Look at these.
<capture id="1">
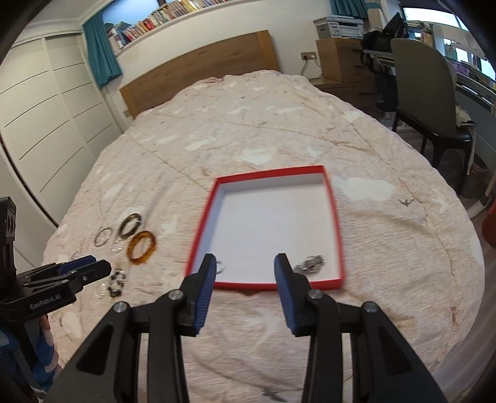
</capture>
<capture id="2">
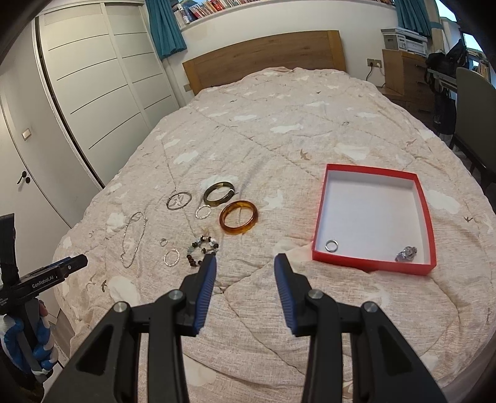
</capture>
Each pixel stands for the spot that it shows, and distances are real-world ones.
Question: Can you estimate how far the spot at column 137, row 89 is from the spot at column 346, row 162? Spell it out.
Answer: one hundred seventy-four centimetres

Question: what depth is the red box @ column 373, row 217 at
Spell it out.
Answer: twenty-eight centimetres

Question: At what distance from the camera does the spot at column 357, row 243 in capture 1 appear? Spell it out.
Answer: twenty-three centimetres

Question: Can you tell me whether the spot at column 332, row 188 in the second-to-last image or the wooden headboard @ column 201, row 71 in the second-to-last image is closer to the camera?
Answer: the spot at column 332, row 188 in the second-to-last image

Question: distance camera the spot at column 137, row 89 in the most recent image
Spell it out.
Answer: one hundred twenty-three centimetres

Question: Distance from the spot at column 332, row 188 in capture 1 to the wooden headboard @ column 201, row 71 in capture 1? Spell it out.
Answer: one hundred seventy-three centimetres

